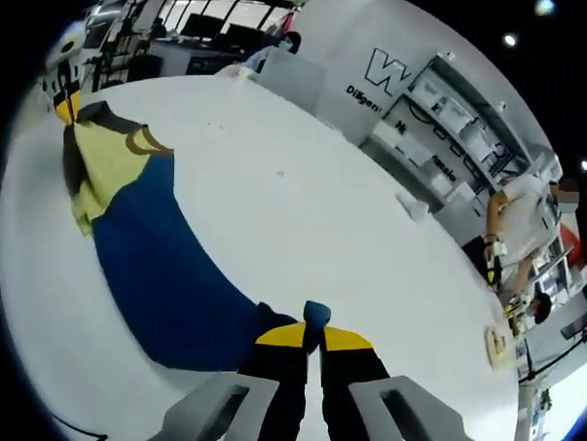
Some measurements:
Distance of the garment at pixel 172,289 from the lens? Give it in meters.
Approx. 0.181 m

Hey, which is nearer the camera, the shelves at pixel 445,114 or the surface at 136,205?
The surface at 136,205

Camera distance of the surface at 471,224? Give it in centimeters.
Approx. 132.2 cm

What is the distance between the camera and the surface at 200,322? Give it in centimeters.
Approx. 17.4 cm

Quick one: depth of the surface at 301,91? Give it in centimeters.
Approx. 112.0 cm

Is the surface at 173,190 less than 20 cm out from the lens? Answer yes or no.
No

